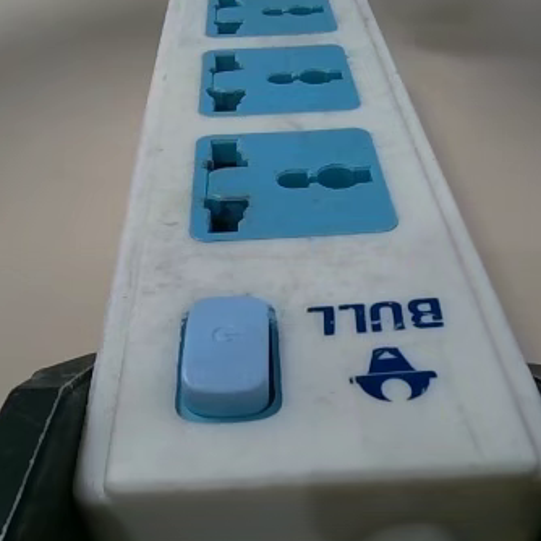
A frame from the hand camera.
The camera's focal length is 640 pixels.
### Work out how far the power strip @ [318, 417] is from the pale blue switch @ [224, 355].
A) 7.2 centimetres B) 4.1 centimetres C) 1.3 centimetres D) 2.3 centimetres
C

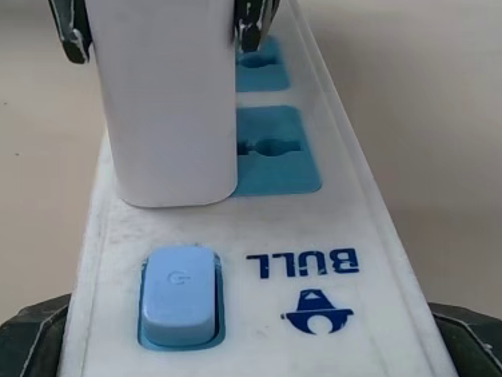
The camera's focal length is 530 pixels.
### Work out how far the power strip @ [326, 370] is from the pale blue switch @ [180, 277].
A) 4.5 centimetres B) 2.4 centimetres
B

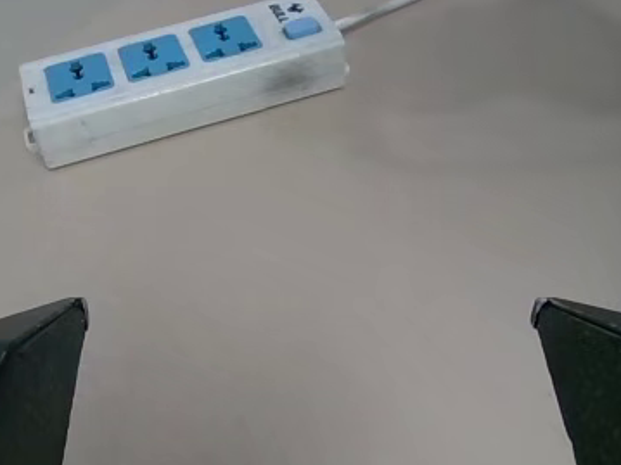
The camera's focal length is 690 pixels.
### Work out how far the blue switch @ [307, 26] is from the power strip @ [137, 89].
A) 10.1 centimetres B) 18.9 centimetres
A

